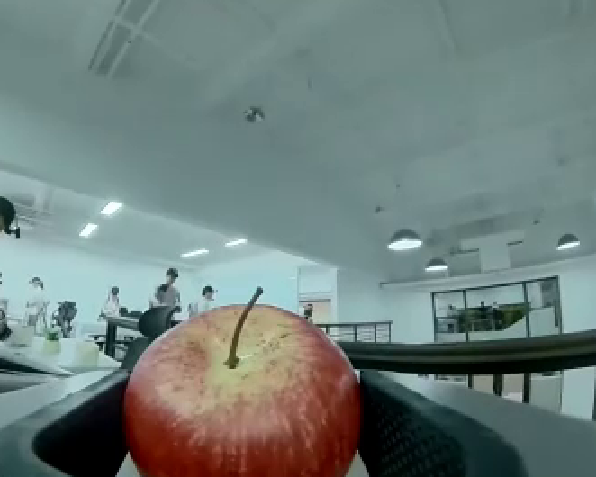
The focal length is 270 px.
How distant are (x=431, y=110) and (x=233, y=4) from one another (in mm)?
2596

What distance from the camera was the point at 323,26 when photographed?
7.418ft

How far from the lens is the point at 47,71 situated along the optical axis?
1728mm

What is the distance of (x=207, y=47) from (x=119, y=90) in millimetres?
1068

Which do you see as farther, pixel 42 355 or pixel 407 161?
pixel 407 161

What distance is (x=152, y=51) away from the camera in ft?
7.191

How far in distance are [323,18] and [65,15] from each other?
7.824ft

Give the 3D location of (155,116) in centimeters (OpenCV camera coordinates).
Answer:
(-156.3, -140.9, 265.0)

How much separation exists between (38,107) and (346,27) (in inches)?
119.94

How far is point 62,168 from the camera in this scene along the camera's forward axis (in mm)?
1898

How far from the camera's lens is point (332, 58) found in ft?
8.530

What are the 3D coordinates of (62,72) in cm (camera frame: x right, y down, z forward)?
(-227.2, -170.4, 184.0)

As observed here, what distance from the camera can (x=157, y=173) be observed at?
267.4 centimetres

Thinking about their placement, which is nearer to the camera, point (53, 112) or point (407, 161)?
point (53, 112)

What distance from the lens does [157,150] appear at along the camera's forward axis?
267.3cm

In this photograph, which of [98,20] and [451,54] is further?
[451,54]

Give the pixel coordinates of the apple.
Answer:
[242, 418]

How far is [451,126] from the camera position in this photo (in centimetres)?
341.4
